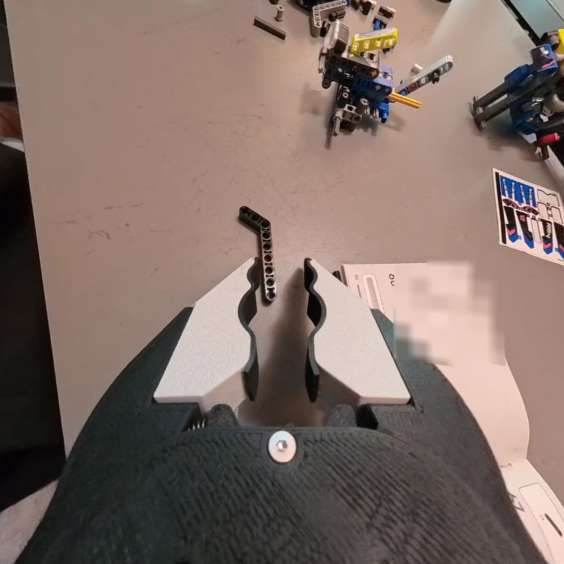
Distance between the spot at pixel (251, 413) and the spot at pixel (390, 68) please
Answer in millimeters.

About 273 millimeters.

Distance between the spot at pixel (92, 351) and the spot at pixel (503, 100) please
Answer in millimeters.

About 390 millimeters.

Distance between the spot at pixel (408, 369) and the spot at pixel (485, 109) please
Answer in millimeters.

About 321 millimeters.

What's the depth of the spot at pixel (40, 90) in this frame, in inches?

6.3 inches.

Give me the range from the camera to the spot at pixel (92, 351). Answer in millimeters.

124 millimeters or so.

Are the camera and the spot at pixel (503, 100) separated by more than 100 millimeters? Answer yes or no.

yes

